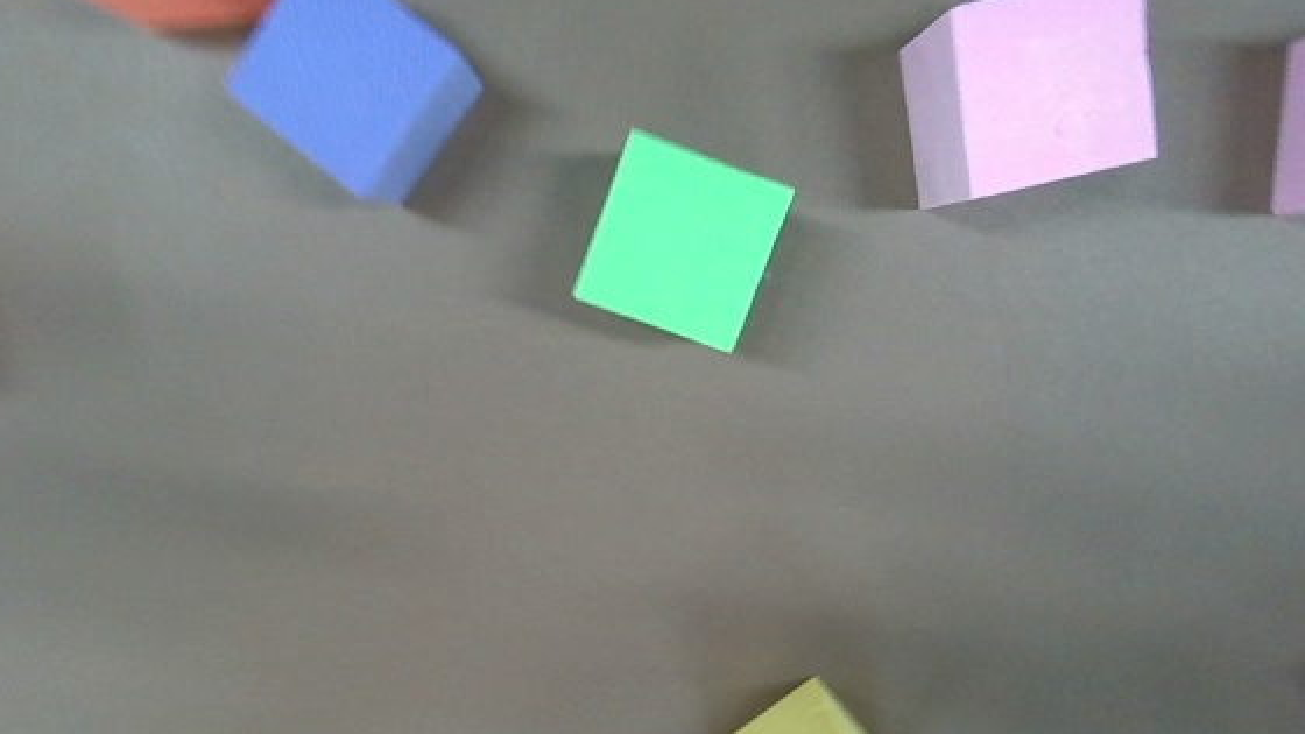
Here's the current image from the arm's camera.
Q: Which way would you flick the green block located at (690, 224), left or right from the camera's view, to shrink its gap to the pink block located at (1028, 80)?
A: right
Q: Using column numbers that increase to the right, is the column of the green block located at (690, 224) the smaller number compared with the pink block located at (1028, 80)?
A: yes
